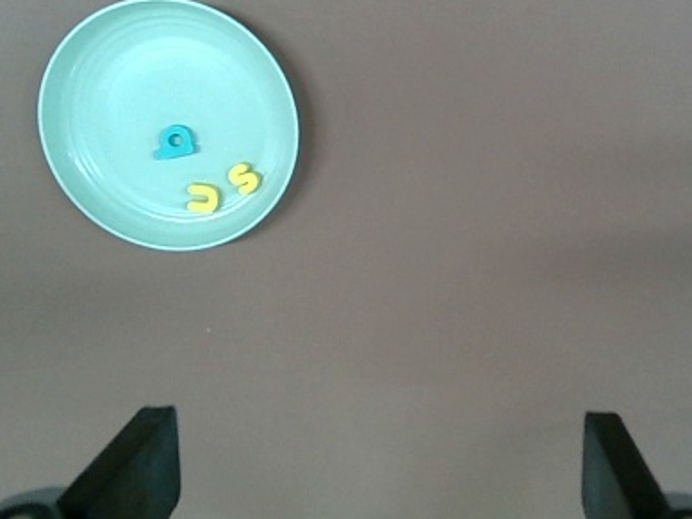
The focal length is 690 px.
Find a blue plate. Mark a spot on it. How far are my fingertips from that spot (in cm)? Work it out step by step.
Where the fingertips would meet: at (387, 427), depth ≈ 16.4 cm
Blue plate: at (164, 97), depth ≈ 54.4 cm
Forward = object depth − fingertip depth = 54.4 − 16.4 = 38.0 cm
Right of the fingertips ≈ -20.1 cm
Down from the fingertips ≈ -12.2 cm
Total distance = √(forward² + right² + down²) = √(38.0² + (-20.1)² + (-12.2)²) = 44.7 cm
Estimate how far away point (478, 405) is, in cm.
62.8
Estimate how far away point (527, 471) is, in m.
0.647
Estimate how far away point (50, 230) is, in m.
0.574
